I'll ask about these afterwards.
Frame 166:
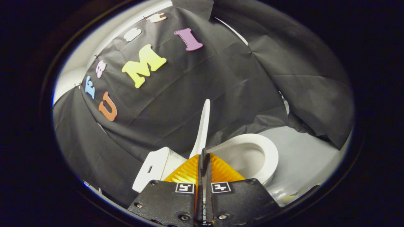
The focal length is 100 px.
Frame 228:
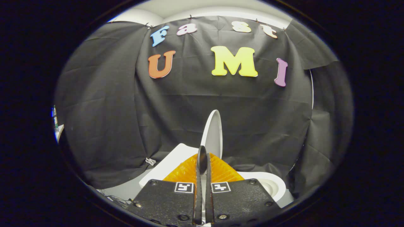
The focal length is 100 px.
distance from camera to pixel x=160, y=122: 107cm
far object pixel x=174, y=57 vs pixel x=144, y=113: pixel x=144, y=113
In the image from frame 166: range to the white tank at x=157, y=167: 40cm
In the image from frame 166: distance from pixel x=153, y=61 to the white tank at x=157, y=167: 91cm
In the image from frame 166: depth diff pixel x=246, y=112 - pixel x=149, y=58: 36cm
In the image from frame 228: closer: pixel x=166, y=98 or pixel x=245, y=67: pixel x=245, y=67
